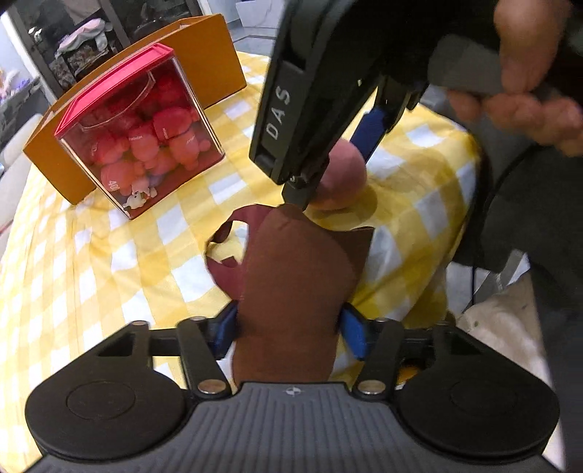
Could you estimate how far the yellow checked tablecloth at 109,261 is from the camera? 19.6 cm
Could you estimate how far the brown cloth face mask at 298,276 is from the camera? 12.3 cm
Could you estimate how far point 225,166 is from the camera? 22.5 cm
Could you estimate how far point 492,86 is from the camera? 7.1 cm
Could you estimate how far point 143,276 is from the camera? 18.2 cm
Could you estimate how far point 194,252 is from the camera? 18.5 cm
